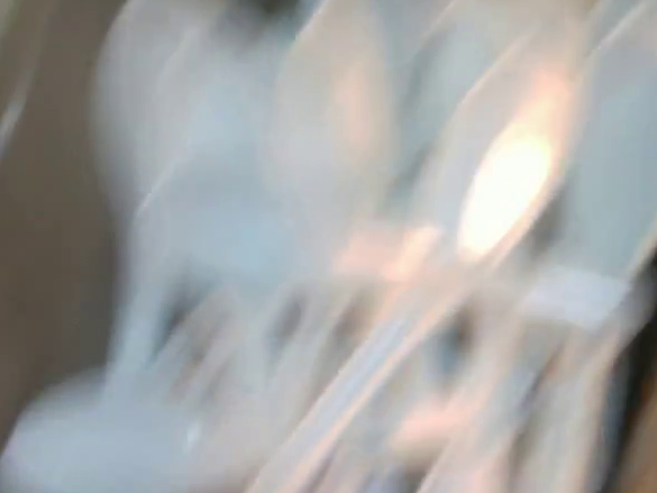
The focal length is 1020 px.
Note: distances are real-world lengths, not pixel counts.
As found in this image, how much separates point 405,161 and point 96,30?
0.105 metres

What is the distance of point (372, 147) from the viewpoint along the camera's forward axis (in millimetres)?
297

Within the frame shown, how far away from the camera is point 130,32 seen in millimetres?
327

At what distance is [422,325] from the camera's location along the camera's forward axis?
0.281 metres

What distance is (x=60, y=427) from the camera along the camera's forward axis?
1.064ft

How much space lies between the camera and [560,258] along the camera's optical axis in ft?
0.889

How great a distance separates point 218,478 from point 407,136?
0.372ft

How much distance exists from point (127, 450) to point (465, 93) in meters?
0.147

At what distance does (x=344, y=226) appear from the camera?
295mm

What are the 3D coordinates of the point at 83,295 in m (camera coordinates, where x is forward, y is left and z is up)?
(0.336, 0.076, -0.016)

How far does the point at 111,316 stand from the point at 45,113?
0.066m

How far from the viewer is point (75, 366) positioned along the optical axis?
1.089 feet

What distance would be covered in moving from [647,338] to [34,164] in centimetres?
18.8

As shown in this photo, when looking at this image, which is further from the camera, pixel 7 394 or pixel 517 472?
pixel 7 394

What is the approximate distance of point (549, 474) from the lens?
26.4 cm

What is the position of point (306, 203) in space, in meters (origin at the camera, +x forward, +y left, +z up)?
(0.300, 0.006, 0.012)

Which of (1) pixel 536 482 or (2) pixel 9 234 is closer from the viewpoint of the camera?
(1) pixel 536 482

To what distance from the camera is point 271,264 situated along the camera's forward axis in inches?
11.91

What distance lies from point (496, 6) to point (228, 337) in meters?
0.126

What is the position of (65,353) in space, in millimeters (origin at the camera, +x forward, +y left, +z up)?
(332, 81, -33)
